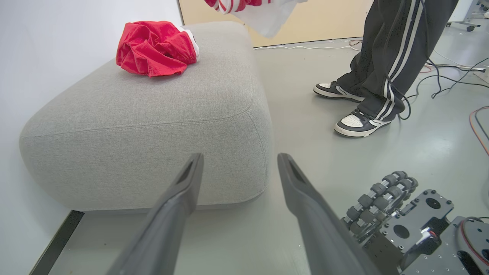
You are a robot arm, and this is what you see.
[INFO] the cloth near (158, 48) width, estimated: 6.6 inches
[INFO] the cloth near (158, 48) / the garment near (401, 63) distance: 27.7 inches
